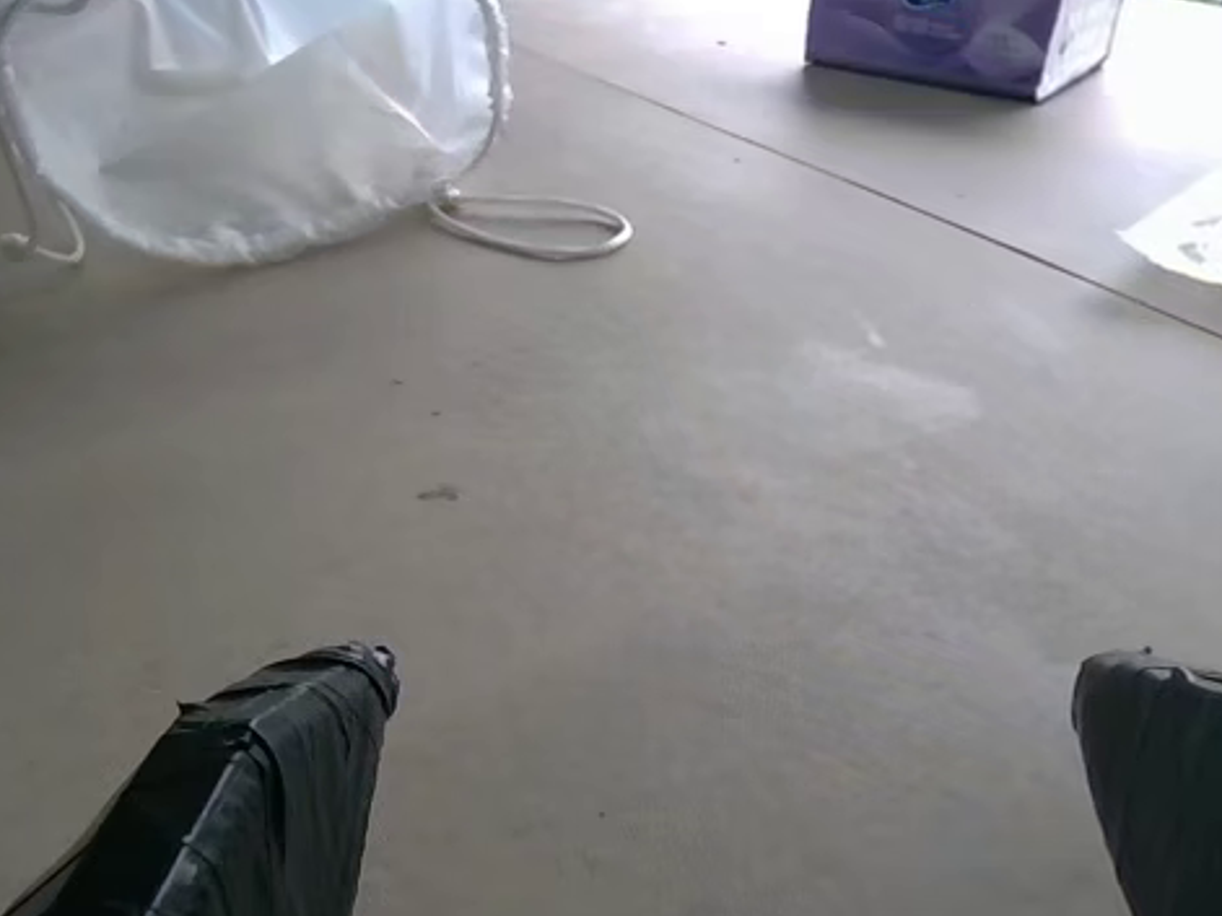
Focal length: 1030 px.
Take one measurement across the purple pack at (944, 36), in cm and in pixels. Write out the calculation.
Actual span ≈ 14.0 cm
Edge pixels: (808, 36), (1111, 36)
Span in pixels = 1111 - 808 = 303 px
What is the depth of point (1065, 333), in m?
0.28
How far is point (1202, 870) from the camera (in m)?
0.08
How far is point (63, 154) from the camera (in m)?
0.29
